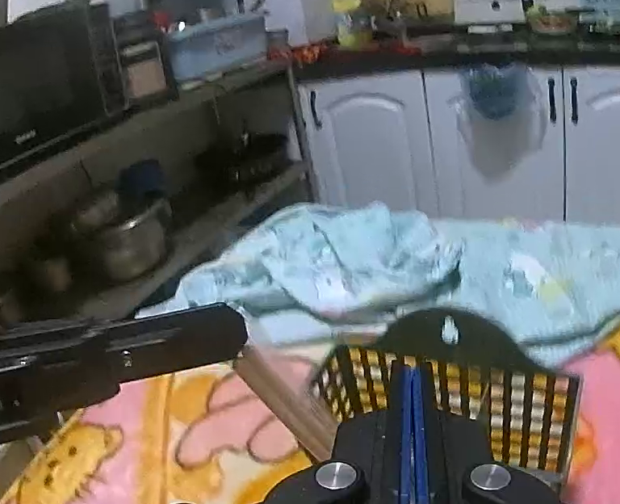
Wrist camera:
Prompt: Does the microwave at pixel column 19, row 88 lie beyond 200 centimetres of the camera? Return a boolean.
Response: false

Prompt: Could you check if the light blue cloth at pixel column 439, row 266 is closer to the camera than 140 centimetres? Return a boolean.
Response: true

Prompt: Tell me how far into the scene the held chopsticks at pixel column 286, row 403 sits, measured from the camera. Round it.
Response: 16 centimetres

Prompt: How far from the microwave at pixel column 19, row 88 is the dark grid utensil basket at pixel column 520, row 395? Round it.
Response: 96 centimetres

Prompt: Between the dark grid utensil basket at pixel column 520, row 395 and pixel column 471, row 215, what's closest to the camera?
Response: the dark grid utensil basket at pixel column 520, row 395

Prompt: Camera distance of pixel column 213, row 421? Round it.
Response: 48 centimetres

